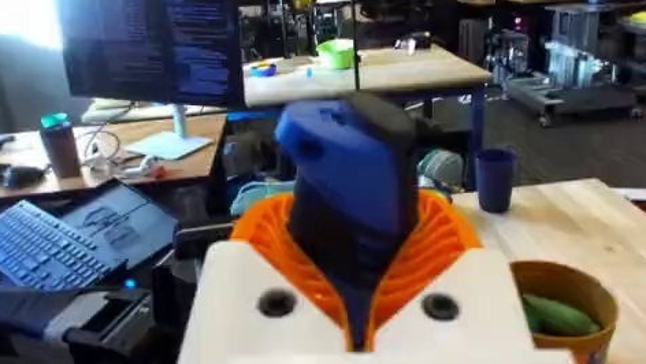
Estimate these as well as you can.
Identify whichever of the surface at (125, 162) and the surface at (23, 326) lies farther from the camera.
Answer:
surface at (125, 162)
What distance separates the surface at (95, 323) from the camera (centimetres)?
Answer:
38
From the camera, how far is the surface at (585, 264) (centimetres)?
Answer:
71
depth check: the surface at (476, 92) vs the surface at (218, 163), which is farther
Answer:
surface at (476, 92)
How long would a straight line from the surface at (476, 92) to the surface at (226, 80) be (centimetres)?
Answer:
117
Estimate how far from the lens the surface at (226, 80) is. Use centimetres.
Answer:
138
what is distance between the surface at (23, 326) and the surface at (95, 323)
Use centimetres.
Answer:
5
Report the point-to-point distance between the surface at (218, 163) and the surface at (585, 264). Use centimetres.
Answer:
112
